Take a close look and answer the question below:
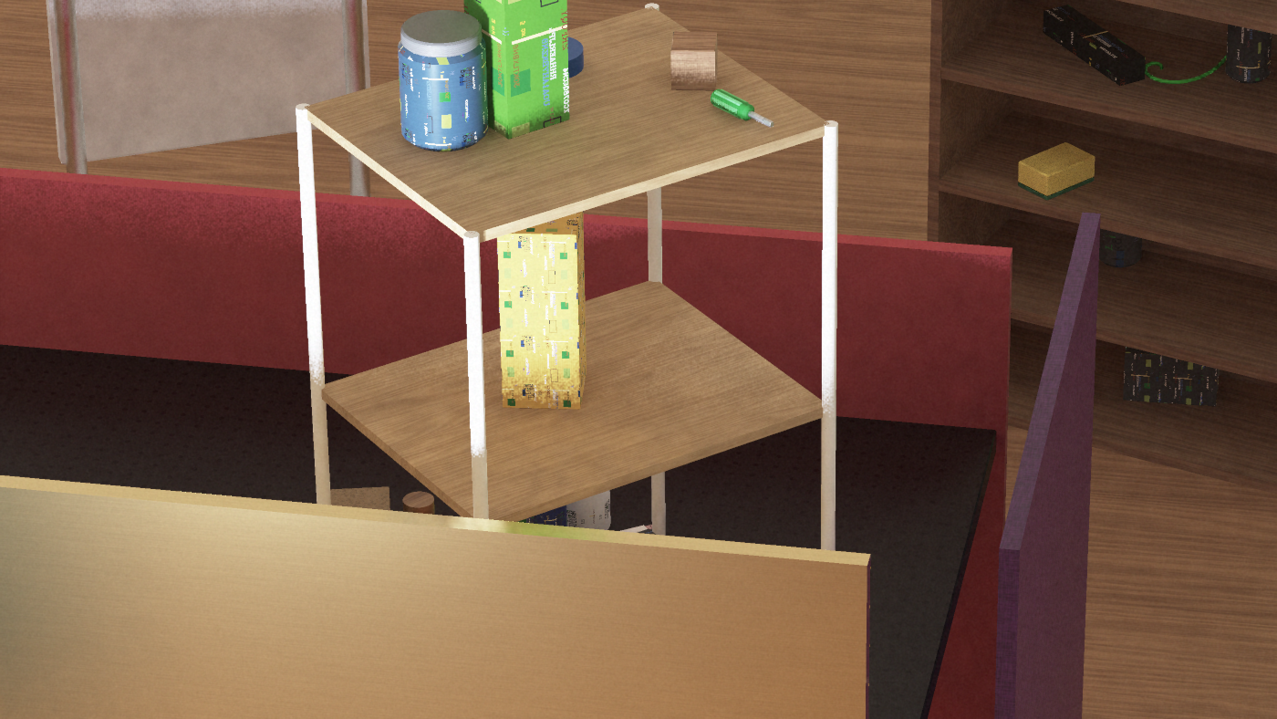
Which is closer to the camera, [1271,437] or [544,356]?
[544,356]

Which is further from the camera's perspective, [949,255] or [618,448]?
[949,255]

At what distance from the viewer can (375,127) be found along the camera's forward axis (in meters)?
4.736

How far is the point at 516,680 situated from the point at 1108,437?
100.99 inches

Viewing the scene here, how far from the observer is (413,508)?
17.092ft

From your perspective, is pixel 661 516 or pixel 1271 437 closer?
pixel 661 516

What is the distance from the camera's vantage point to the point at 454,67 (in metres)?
4.641

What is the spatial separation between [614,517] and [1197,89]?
1674 mm

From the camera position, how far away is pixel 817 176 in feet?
25.147

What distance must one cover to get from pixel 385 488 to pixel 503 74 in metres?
0.690

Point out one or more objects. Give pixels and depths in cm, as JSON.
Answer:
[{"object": "box", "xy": [543, 315], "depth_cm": 483.2}, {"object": "screwdriver", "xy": [737, 107], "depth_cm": 473.2}]

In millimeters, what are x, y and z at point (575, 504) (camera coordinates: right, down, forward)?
(-68, 155, 5257)

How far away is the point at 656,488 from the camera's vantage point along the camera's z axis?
5235 mm

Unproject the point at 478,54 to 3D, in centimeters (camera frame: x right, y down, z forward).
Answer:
(-15.1, -28.9, 465.4)

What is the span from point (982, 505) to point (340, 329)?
75.3 cm

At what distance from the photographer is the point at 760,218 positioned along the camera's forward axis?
7.546 meters

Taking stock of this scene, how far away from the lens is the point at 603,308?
5.062m

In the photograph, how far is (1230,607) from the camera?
6564 millimetres
